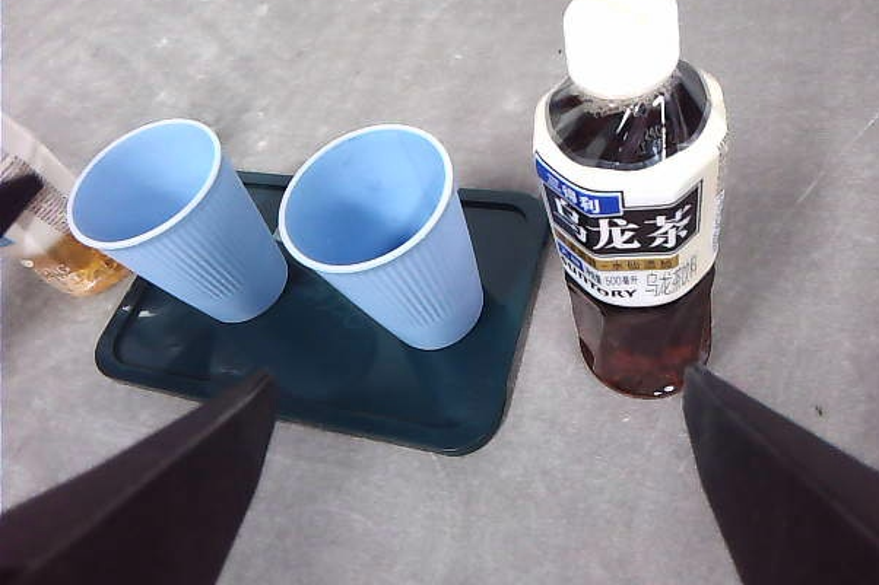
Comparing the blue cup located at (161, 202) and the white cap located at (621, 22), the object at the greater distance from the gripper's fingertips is the blue cup.
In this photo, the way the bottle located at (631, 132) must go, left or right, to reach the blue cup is left.
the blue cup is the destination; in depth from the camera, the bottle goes farther
